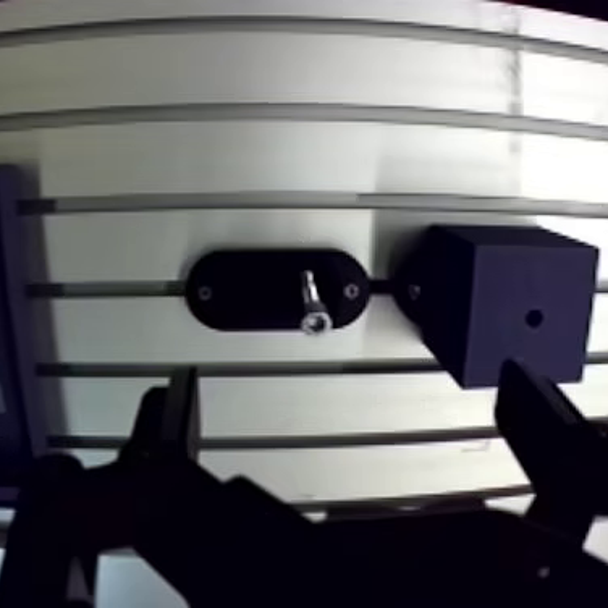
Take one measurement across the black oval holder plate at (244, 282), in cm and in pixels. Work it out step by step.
True span: about 10.3 cm
Edges: (186, 290), (369, 290)
Span in pixels = 369 - 186 = 183 px
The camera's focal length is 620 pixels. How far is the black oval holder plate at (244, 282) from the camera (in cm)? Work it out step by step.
Depth = focal length * true span / span in pixels = 620 * 10.3 / 183 = 34.9 cm
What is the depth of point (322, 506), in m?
0.398
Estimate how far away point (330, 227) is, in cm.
34.8
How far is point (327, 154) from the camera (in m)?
0.336
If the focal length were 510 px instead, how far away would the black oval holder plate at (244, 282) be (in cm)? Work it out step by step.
Depth = focal length * true span / span in pixels = 510 * 10.3 / 183 = 28.7 cm
